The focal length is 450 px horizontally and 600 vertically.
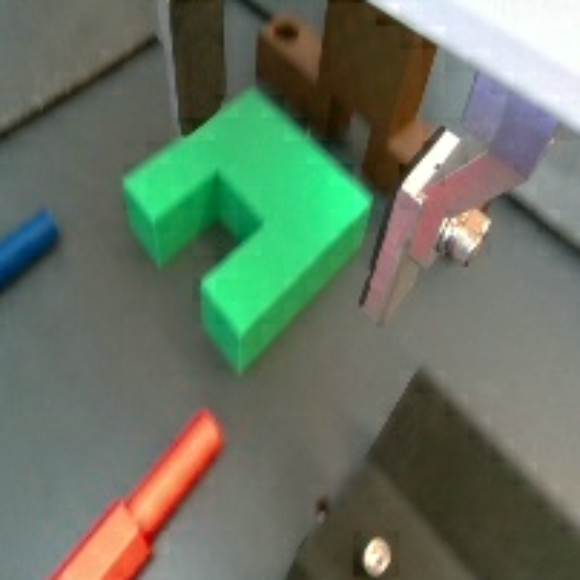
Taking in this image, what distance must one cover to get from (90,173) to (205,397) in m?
0.143

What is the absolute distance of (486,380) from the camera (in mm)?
247

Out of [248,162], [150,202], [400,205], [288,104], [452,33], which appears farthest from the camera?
[288,104]

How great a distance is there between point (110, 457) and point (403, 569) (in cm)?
13.5

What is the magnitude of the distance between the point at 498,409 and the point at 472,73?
17.5 cm

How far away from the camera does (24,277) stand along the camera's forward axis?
0.242m

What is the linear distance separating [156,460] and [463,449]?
13.6 centimetres

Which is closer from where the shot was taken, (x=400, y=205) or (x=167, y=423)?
(x=400, y=205)

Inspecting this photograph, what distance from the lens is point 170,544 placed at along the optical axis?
0.192 meters

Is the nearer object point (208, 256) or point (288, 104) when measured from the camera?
point (208, 256)

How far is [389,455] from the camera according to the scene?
0.208 m

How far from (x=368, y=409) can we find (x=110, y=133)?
21.8 centimetres

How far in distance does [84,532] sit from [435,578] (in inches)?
5.90

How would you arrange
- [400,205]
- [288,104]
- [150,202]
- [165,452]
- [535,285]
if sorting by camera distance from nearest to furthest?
[400,205] → [165,452] → [150,202] → [535,285] → [288,104]

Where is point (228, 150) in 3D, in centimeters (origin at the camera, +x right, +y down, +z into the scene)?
(-3.6, -6.1, 26.1)

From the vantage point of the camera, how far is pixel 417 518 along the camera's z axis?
0.203m

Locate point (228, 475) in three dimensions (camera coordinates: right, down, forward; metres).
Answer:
(-0.029, 0.064, 0.208)

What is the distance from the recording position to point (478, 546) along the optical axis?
0.193 meters

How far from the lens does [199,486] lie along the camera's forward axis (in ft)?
0.668

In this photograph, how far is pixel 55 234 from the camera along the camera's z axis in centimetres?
24.5

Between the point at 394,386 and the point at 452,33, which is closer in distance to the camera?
the point at 452,33

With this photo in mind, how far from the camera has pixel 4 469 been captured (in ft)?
0.642

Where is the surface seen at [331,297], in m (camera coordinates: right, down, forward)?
(0.023, 0.003, 0.260)
